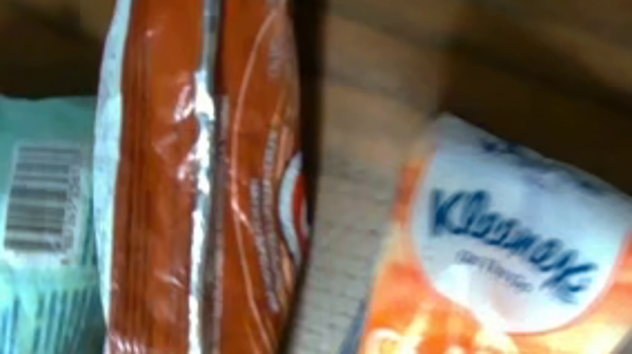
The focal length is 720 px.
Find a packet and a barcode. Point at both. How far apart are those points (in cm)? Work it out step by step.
Packet: pixel (530, 261), depth ~ 12.2 cm
Barcode: pixel (45, 179), depth ~ 15.4 cm
Gap across the image ~ 9.7 cm
Depth gap = 15.4 - 12.2 = 3.2 cm
Straight-line distance = sqrt(gap across the image**2 + depth gap**2) = sqrt(9.7**2 + 3.2**2) = 10.2 cm
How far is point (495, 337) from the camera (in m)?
0.12
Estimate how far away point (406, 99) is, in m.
0.16
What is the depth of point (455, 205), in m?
0.12
